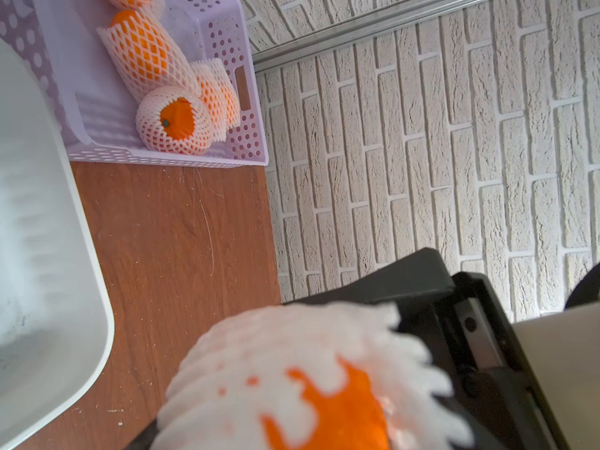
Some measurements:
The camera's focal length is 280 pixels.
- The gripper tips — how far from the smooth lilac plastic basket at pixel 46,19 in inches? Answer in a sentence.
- That's about 11.4 inches.
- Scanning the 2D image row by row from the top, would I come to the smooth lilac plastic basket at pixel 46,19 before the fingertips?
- Yes.
